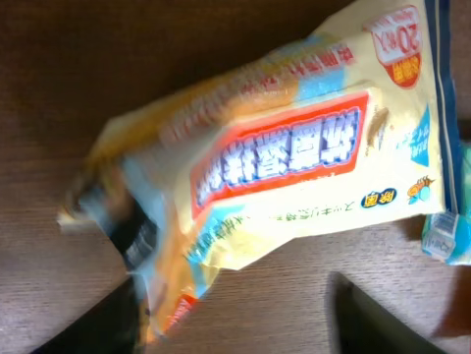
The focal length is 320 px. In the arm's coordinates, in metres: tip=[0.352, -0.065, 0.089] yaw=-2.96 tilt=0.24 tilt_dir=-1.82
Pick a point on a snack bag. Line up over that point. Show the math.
Snack bag: at (284, 152)
Where the gripper would land: (224, 221)
Gap right in the picture ≈ 0.025 m
Gap up in the picture ≈ 0.033 m
Picture right, in the arm's axes = (cos(yaw), sin(yaw)) = (cos(-2.96), sin(-2.96)) = (-0.984, -0.181)
Picture up, in the arm's axes = (-sin(yaw), cos(yaw)) = (0.181, -0.984)
Move = gap right × picture right + gap up × picture up = 0.025 × (-0.984, -0.181) + 0.033 × (0.181, -0.984) = (-0.019, -0.037) m
Goal = tip + move = (0.352, -0.065) + (-0.019, -0.037) = (0.333, -0.102) m
Distance to move = √((-0.019)² + (-0.037)²) = 0.042 m
Lined up already (within 0.02 m)? 0.042 ≥ 0.02, so no
